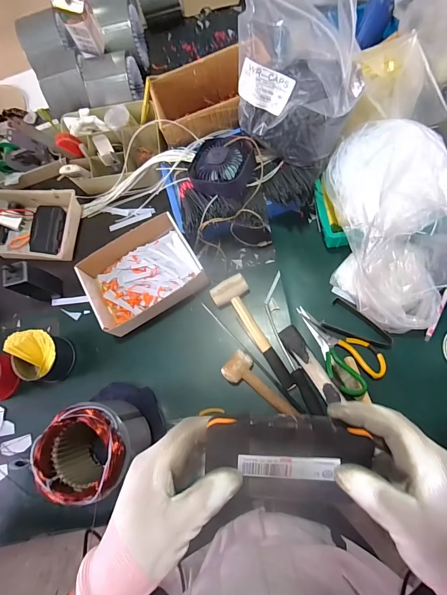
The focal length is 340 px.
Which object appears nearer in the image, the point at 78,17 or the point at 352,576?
the point at 352,576

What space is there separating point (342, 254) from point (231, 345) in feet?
1.02

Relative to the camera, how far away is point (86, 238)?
2.885 ft

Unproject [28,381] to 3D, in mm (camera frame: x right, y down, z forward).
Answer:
(-421, 181, 739)

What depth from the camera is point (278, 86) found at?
23.54 inches

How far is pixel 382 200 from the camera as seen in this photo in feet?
1.70

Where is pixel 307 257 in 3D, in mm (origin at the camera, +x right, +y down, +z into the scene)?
(187, -90, 755)

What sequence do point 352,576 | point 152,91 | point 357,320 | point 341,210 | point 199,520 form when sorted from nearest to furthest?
point 199,520, point 352,576, point 341,210, point 357,320, point 152,91

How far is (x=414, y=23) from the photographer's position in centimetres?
71.8

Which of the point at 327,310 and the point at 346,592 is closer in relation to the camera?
the point at 346,592

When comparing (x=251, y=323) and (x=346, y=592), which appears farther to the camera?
(x=251, y=323)

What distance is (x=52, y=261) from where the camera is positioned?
31.12 inches

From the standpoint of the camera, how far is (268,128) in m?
0.63

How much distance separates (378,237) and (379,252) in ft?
0.08

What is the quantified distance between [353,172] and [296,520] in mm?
597

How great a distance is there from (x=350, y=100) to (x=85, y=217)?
65.3cm

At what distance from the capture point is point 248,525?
522mm

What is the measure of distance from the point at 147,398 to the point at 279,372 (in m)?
0.29

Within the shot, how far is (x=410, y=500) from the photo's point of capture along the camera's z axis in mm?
232

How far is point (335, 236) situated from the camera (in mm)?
695

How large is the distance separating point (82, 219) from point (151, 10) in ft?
1.99

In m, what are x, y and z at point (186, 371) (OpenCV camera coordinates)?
(-0.081, 0.160, 0.740)

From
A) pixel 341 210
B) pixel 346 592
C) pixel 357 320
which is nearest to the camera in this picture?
pixel 346 592
